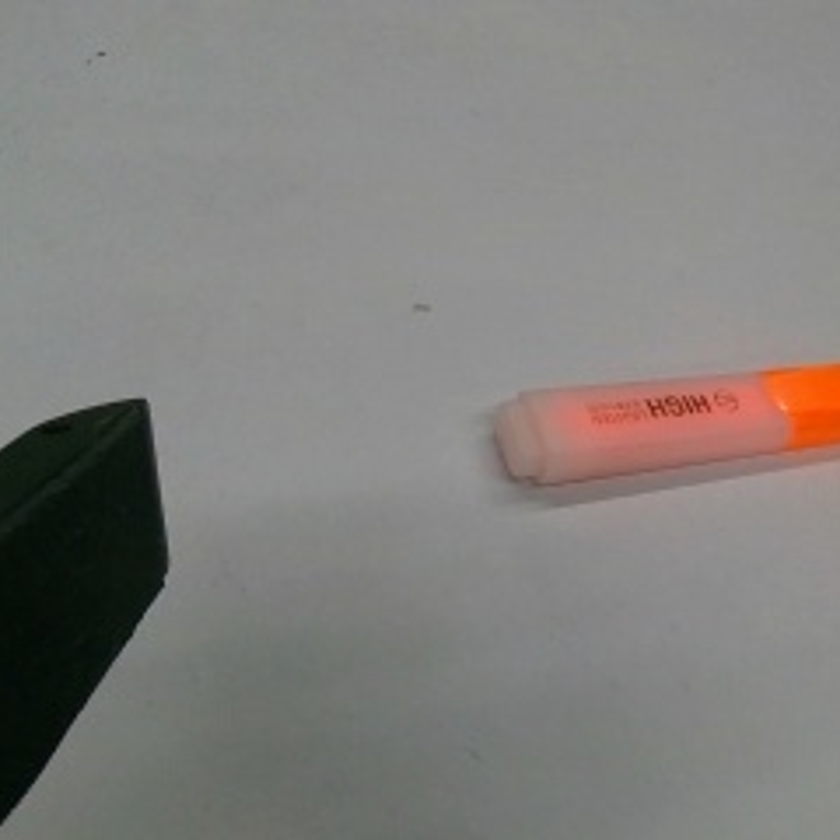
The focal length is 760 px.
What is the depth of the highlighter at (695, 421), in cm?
20.6
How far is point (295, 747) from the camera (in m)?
0.151
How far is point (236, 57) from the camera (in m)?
0.284
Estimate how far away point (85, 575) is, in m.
0.074
